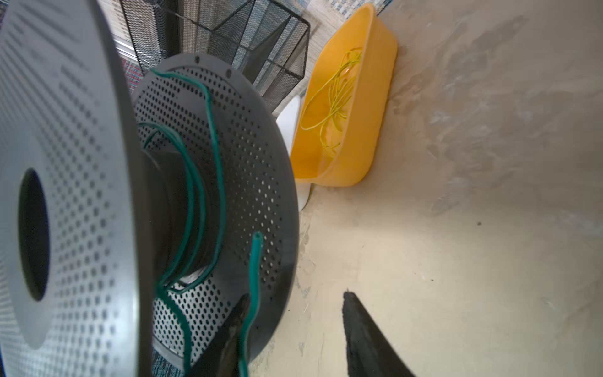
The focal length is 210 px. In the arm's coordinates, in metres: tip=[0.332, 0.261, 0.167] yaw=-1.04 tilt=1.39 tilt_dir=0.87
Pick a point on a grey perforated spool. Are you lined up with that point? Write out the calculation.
Grey perforated spool: pixel (168, 102)
Spot straight below the gripper: (478, 333)
Offset right in the image ≈ -0.020 m
Offset up in the image ≈ 0.116 m
Image right, in the arm's axes = (cos(yaw), sin(yaw)) = (cos(-1.04), sin(-1.04)) = (0.506, -0.862)
Image up, in the arm's axes = (-sin(yaw), cos(yaw)) = (0.862, 0.506)
Move = offset right × image right + offset up × image up = -0.020 × (0.506, -0.862) + 0.116 × (0.862, 0.506) = (0.090, 0.076) m
Target = tip + move = (0.332, 0.261) + (0.090, 0.076) = (0.422, 0.337) m
Length of the move = √(0.090² + 0.076²) = 0.118 m
Lined up (within 0.02 m)? 0.118 ≥ 0.02, so no
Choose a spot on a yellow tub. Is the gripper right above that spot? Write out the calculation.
Yellow tub: pixel (356, 144)
Spot straight below the gripper: (478, 333)
Offset right in the image ≈ -0.017 m
Offset up in the image ≈ 0.183 m
Image right, in the arm's axes = (cos(yaw), sin(yaw)) = (cos(-1.04), sin(-1.04)) = (0.506, -0.862)
Image up, in the arm's axes = (-sin(yaw), cos(yaw)) = (0.862, 0.506)
Move = offset right × image right + offset up × image up = -0.017 × (0.506, -0.862) + 0.183 × (0.862, 0.506) = (0.149, 0.107) m
Target = tip + move = (0.332, 0.261) + (0.149, 0.107) = (0.481, 0.368) m
Length of the move = √(0.149² + 0.107²) = 0.183 m
Lined up (within 0.02 m)? 0.183 ≥ 0.02, so no
